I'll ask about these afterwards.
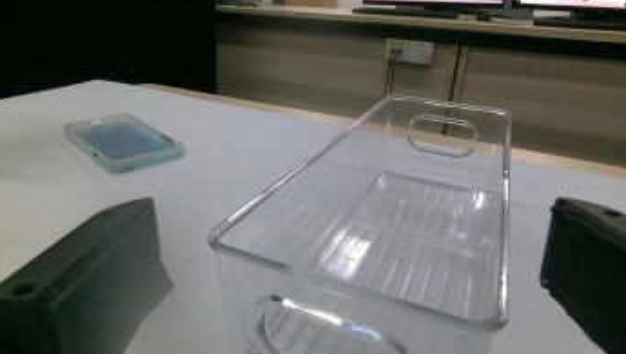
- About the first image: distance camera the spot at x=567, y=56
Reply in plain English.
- I'd estimate 129.0 cm.
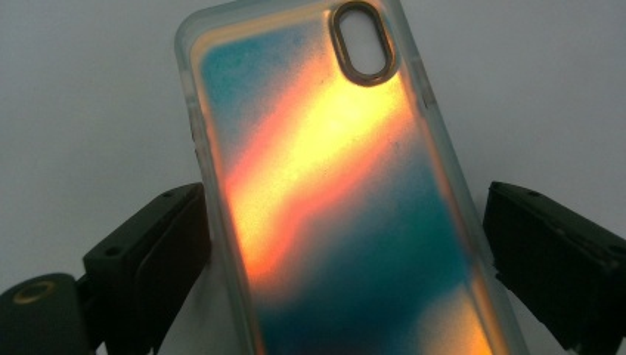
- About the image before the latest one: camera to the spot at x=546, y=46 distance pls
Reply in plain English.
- About 99.8 cm from the camera.
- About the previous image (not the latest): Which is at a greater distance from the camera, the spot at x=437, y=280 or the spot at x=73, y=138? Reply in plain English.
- The spot at x=73, y=138 is the more distant one.
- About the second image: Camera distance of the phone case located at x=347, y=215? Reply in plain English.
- Roughly 9.9 cm.
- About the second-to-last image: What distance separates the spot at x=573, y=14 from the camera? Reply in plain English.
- The spot at x=573, y=14 sits about 148.1 cm away.
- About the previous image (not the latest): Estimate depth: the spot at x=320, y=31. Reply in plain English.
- Depth: 148.6 cm.
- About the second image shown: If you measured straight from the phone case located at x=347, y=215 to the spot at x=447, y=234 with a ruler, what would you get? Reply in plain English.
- About 3.0 cm, straight-line.
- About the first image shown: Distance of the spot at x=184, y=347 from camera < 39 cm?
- Yes.
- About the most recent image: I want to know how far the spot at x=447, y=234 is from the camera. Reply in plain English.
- Roughly 9.6 cm.
